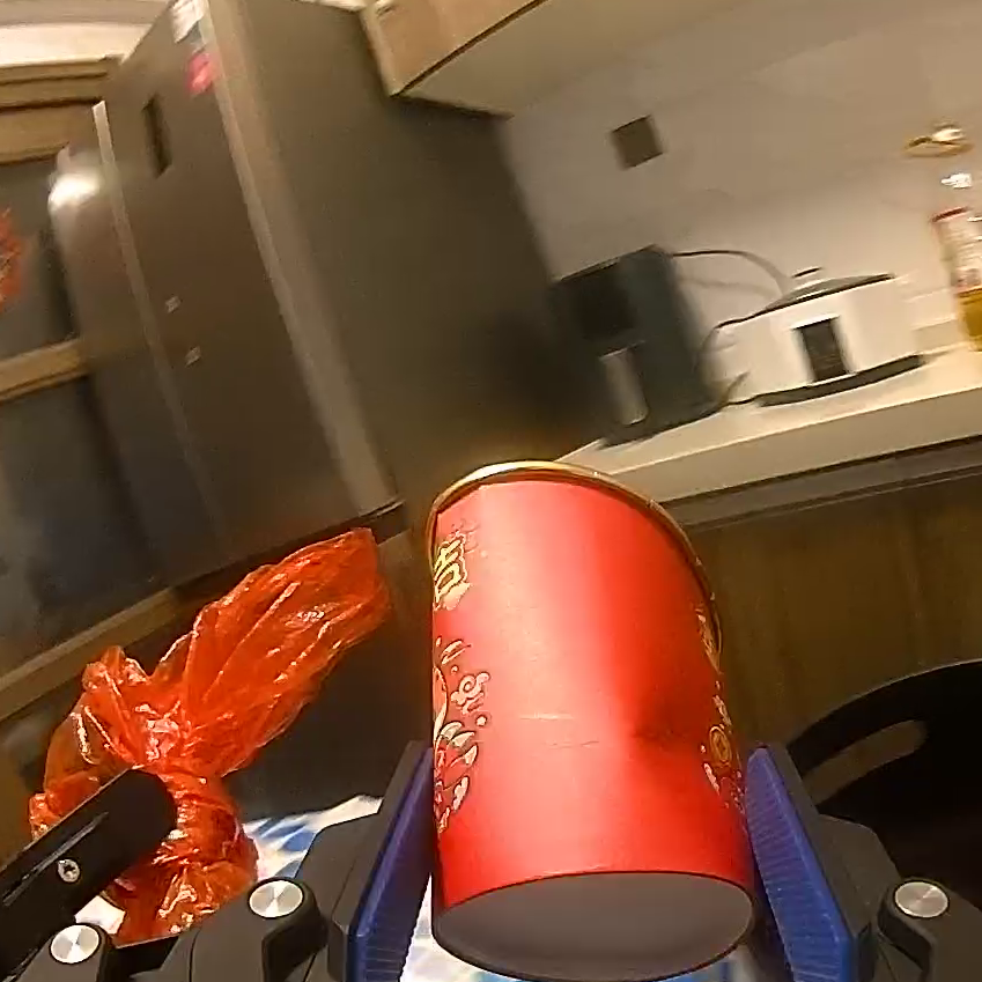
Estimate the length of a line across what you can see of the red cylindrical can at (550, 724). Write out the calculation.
Real size ≈ 4.8 cm
Endpoints: (433, 726), (728, 721)
Size in the image = √((728 − 433)² + (726 − 721)²) = 295 px
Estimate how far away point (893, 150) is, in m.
0.98
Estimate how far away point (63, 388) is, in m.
1.18
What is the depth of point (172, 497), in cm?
113.7
